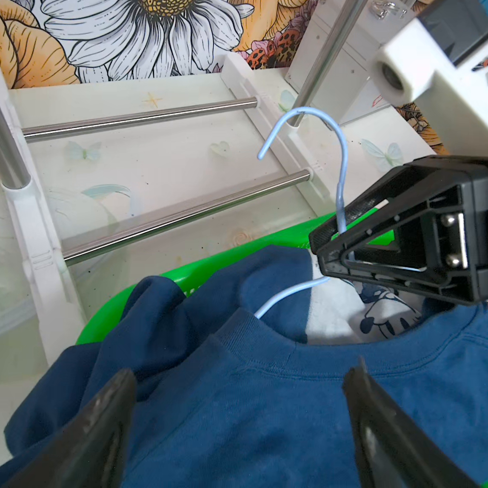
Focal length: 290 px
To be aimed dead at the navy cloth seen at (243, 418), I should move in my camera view down.
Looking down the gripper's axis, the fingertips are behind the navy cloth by 3.9 cm.
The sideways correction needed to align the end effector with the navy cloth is 0.1 cm to the left.
